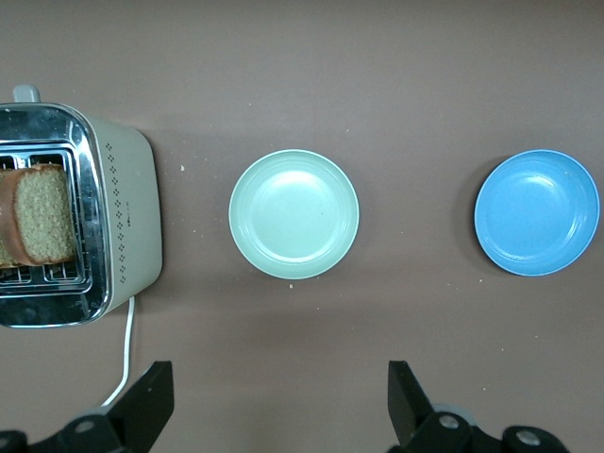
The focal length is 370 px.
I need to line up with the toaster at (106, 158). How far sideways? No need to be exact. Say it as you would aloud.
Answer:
Left: twenty-two centimetres
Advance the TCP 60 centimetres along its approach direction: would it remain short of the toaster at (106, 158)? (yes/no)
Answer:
No
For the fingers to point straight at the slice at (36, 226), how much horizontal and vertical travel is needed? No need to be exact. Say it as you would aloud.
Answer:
Left: twenty-six centimetres / up: five centimetres
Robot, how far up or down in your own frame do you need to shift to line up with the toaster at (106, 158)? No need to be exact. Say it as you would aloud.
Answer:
Up: twelve centimetres
